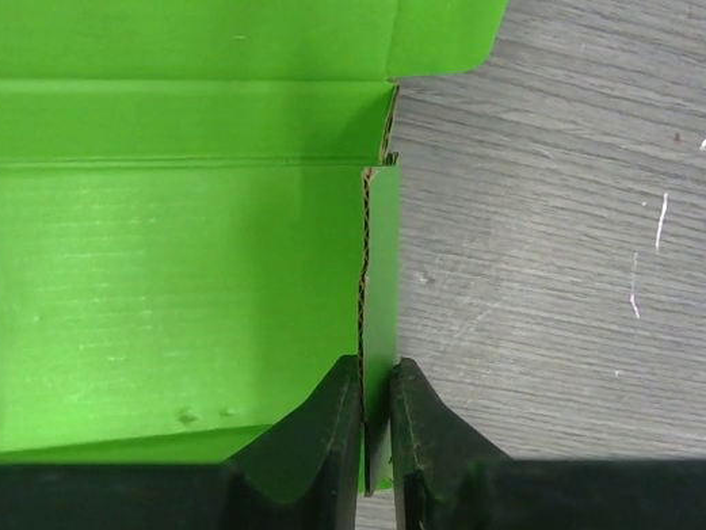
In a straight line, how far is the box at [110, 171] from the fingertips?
3.3 inches.
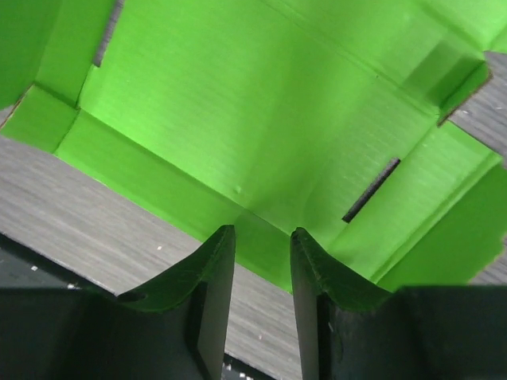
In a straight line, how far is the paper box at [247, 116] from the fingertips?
2.0 inches.
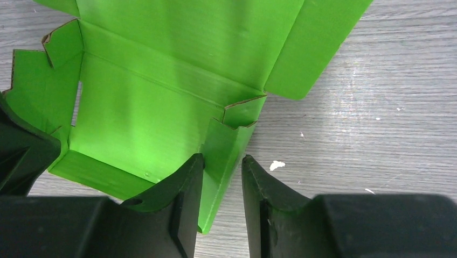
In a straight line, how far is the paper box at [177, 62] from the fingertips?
2.6 inches.
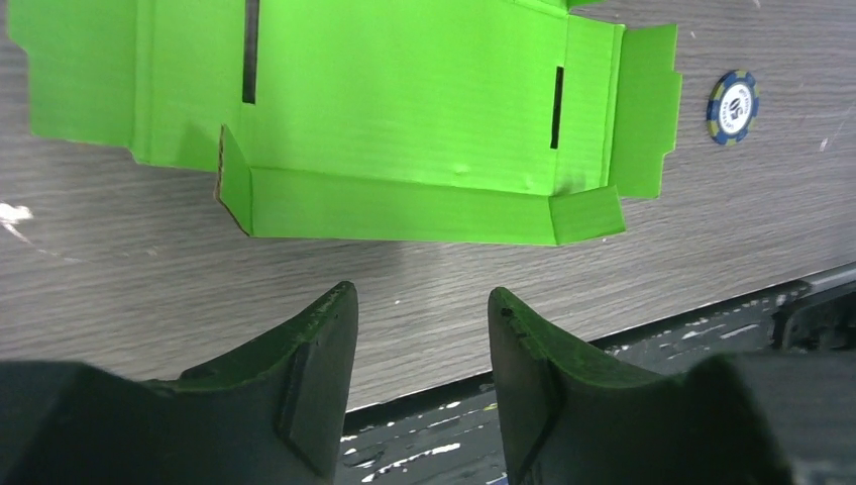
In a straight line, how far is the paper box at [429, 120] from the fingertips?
2.6 inches.
